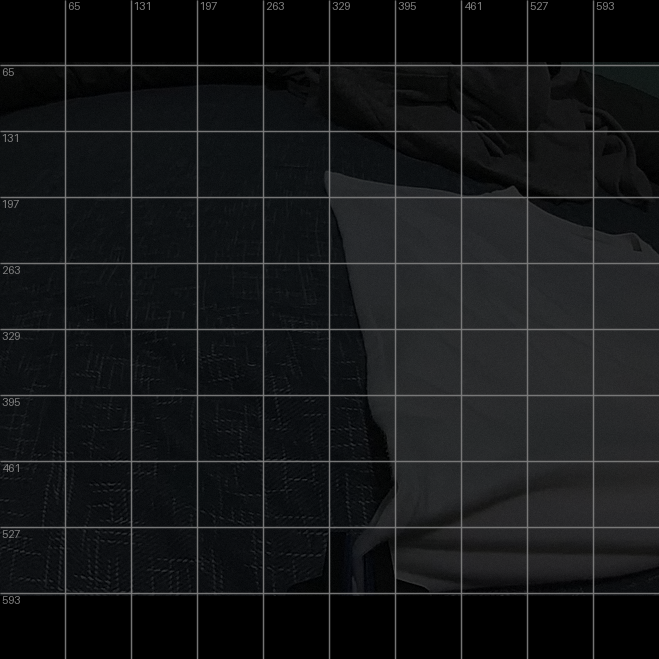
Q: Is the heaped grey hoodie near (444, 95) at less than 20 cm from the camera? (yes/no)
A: no
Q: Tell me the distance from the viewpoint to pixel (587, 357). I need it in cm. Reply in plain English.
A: Its depth is about 19.3 cm.
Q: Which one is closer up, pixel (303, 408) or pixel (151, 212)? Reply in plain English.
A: Pixel (303, 408) is closer to the camera.
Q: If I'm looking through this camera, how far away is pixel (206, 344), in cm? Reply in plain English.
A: 18.4 cm.
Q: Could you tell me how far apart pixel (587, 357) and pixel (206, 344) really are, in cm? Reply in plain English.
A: About 18.0 cm apart.
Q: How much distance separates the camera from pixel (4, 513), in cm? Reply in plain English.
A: I'd estimate 11.2 cm.
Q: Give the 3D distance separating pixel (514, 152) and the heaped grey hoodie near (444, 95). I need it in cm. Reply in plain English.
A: Around 13.4 cm, point to point.
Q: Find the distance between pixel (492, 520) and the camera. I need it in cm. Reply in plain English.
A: Roughly 12.0 cm from the viewpoint.
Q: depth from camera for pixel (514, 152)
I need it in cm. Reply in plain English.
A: It's 52.9 cm away.
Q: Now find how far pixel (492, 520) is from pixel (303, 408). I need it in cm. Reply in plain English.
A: Around 8.1 cm.
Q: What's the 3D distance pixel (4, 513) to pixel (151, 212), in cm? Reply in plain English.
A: 21.3 cm or so.
